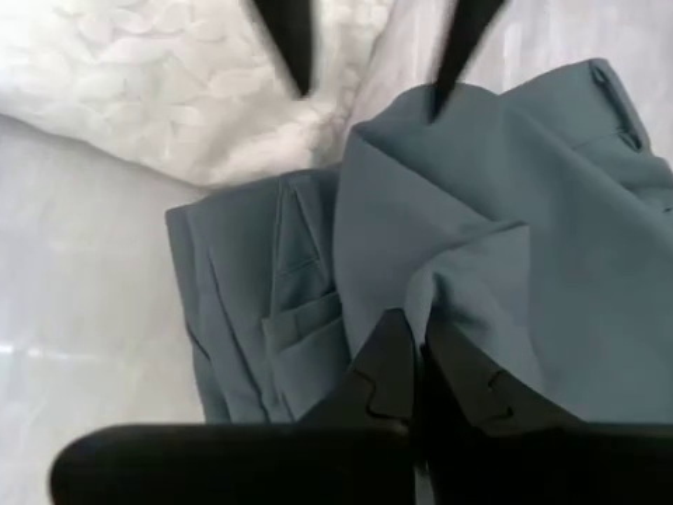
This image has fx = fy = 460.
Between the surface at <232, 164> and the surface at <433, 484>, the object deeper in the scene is the surface at <232, 164>.
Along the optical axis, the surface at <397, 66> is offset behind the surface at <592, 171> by 0.068 meters.
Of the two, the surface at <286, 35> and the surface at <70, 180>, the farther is the surface at <70, 180>.
